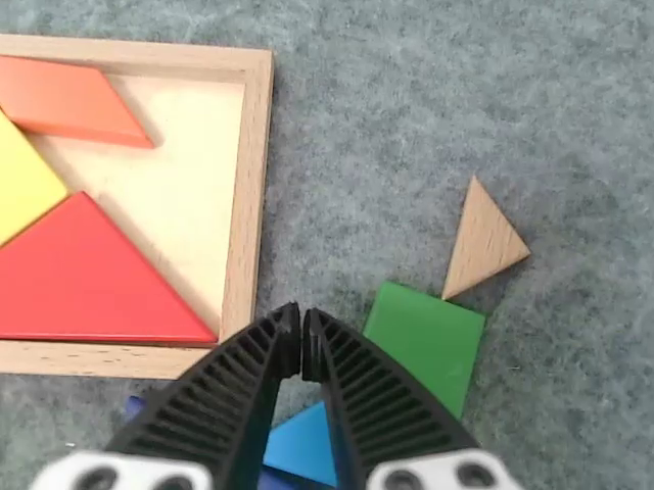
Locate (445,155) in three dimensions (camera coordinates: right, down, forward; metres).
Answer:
(0.047, -0.032, 0.176)

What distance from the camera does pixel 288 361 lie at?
0.12 metres

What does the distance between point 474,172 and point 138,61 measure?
0.437 feet

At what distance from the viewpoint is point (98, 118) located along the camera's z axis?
0.17 metres

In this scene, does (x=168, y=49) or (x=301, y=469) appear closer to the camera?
(x=301, y=469)

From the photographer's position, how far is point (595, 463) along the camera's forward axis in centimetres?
14.4

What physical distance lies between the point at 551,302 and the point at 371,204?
7.0cm

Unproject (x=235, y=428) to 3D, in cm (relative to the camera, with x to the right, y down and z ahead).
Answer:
(-1.6, 3.5, 8.7)

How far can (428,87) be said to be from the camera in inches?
7.26

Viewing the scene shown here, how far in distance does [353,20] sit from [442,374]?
0.14 m

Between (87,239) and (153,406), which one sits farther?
(87,239)

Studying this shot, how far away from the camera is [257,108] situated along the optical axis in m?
0.17

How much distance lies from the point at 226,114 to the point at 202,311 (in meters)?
0.07

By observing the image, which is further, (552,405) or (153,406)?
(552,405)

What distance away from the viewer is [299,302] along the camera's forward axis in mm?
159

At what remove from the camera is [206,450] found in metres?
0.08

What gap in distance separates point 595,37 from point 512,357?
0.14 m

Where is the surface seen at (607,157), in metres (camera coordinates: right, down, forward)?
(0.108, -0.031, 0.176)

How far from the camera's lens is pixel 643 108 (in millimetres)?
182

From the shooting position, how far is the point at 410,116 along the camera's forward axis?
0.18 meters

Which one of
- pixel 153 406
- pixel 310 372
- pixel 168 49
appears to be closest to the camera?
pixel 153 406

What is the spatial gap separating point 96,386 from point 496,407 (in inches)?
5.02

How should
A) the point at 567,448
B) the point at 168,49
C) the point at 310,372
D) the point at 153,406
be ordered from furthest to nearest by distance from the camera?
the point at 168,49 → the point at 567,448 → the point at 310,372 → the point at 153,406
